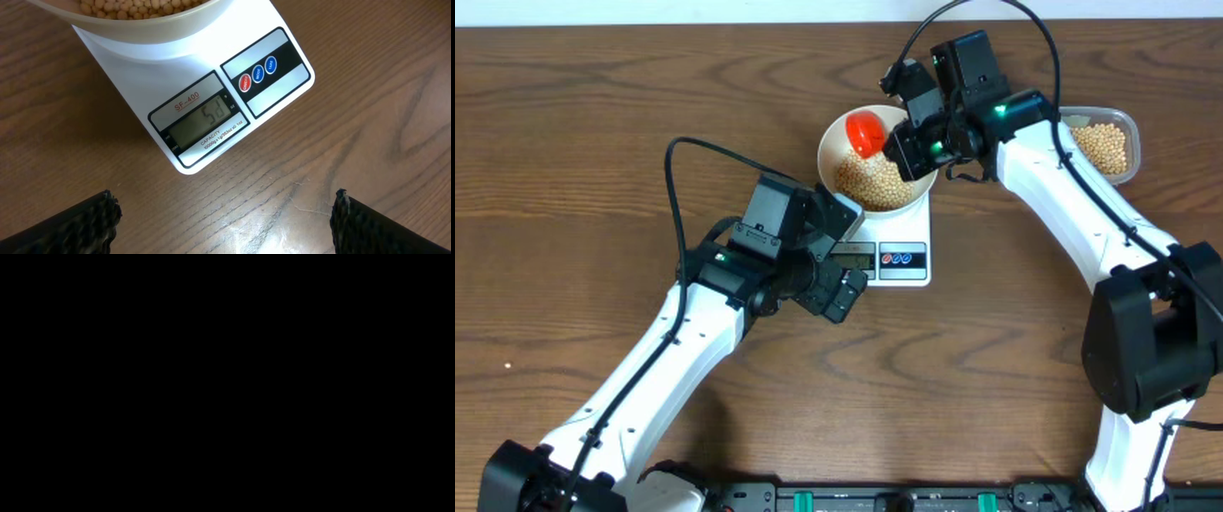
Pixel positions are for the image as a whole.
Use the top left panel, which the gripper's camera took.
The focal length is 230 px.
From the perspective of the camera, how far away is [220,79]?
0.195 meters

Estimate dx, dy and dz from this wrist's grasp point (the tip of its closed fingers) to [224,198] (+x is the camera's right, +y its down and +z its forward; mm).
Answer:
(-1, 30, 111)

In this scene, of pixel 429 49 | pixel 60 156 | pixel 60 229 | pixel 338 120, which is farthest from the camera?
pixel 429 49

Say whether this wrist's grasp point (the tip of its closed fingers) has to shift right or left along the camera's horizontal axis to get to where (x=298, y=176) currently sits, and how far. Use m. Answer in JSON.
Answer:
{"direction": "right", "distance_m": 0.068}

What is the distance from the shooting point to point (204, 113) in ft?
0.631

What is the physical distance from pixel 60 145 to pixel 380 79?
31.4 centimetres

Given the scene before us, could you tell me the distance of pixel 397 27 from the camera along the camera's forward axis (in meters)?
0.250

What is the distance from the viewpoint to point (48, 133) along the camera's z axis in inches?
7.41

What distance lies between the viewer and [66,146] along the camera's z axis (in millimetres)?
190

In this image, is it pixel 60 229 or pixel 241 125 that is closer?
pixel 60 229

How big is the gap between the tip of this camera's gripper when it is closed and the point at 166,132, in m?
0.106

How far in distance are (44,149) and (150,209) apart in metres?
0.101

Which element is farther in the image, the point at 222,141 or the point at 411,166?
the point at 411,166

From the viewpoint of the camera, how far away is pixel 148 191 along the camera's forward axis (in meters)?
0.196

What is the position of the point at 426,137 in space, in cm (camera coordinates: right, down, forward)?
(21.5, 1.1, 24.4)

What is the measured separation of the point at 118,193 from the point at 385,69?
29.1 cm

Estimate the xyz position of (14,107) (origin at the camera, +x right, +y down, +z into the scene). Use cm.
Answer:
(-17.5, -1.6, 18.6)

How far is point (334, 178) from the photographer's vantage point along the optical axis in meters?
0.224

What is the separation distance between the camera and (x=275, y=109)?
211mm

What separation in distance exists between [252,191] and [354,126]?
0.124 m

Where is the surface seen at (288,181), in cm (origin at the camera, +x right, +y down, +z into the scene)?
(5.9, 5.1, 21.7)

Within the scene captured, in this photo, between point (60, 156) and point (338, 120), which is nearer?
point (60, 156)

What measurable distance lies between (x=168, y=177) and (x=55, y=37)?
155 millimetres

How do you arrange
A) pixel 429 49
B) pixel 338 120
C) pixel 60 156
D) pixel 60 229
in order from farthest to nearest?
pixel 429 49 → pixel 338 120 → pixel 60 156 → pixel 60 229

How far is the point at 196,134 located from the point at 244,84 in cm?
6.1

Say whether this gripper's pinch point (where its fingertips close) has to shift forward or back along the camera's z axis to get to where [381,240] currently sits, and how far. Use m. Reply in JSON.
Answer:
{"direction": "back", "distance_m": 0.025}

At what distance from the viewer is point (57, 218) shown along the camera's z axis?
6.9 centimetres
